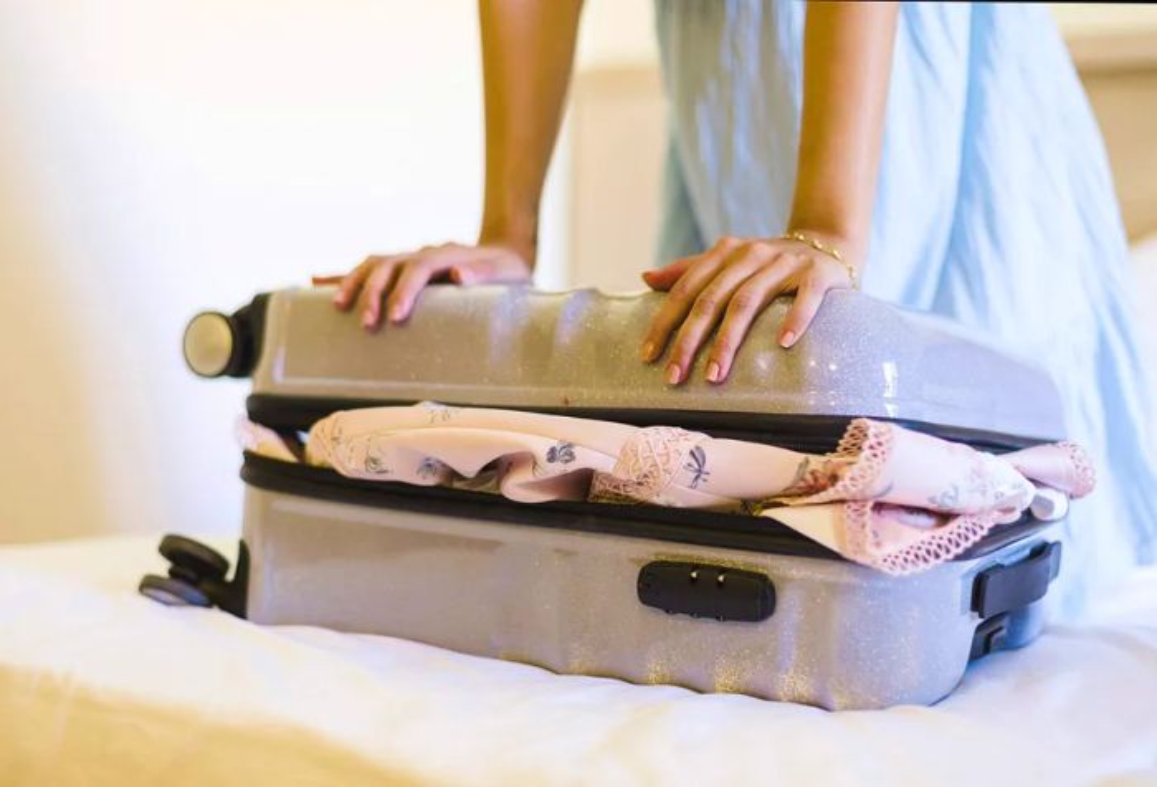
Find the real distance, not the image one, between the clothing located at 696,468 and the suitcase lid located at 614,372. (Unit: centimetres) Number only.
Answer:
9.5
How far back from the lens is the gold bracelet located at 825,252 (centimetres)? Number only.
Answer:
111.1
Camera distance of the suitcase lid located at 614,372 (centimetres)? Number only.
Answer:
104.3
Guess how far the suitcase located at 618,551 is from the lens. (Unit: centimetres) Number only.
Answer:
103.0
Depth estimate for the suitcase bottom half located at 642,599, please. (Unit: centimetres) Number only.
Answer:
101.8
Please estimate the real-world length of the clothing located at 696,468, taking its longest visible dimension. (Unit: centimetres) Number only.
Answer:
50.9
